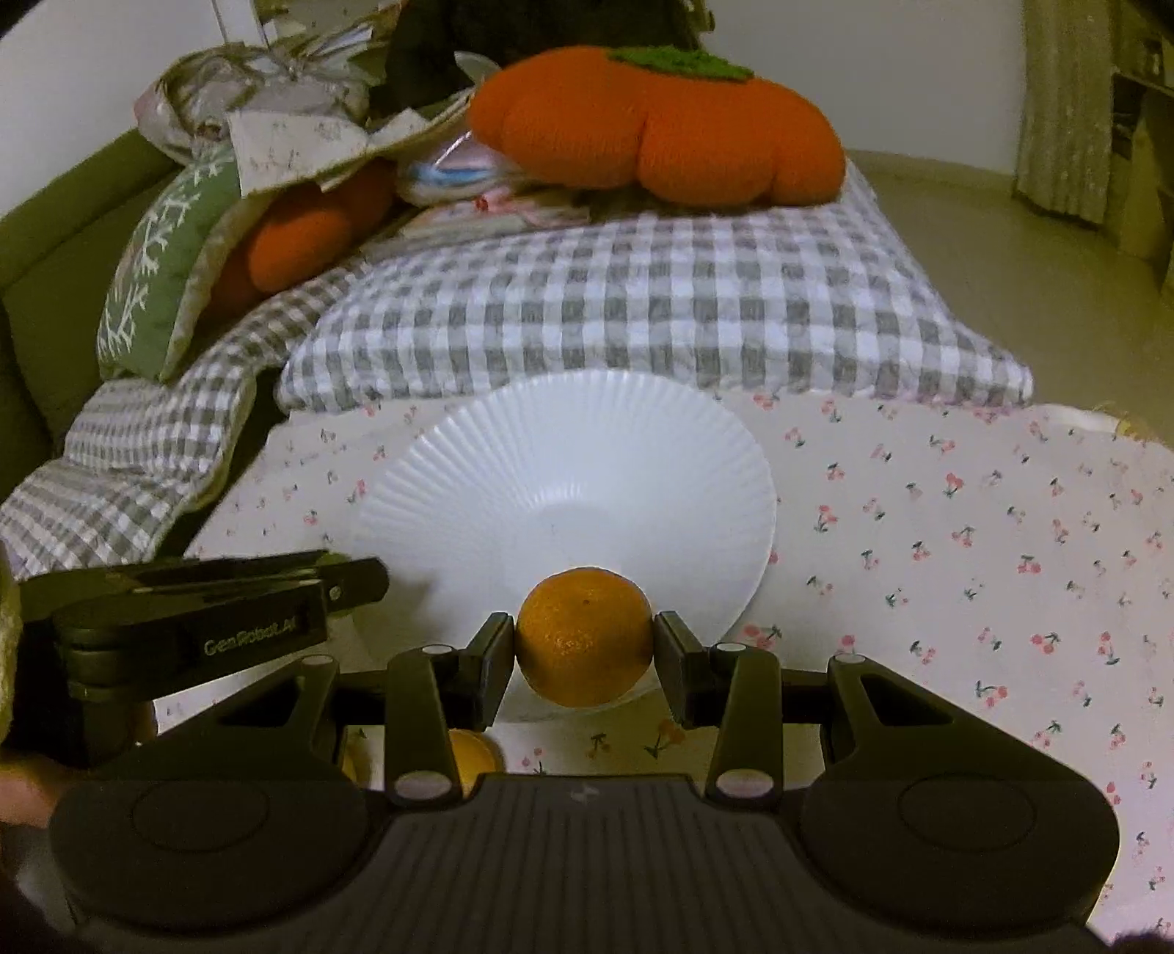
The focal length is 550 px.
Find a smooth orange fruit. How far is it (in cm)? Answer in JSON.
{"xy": [585, 624], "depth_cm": 13.3}
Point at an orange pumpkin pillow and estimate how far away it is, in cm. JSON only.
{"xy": [585, 117], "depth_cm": 35.3}
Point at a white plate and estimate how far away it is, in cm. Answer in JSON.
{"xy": [621, 472], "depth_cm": 29.8}
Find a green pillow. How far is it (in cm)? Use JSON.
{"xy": [173, 260], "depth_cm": 40.2}
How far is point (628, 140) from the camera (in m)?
0.354
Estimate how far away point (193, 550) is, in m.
0.367
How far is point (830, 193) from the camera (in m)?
0.396
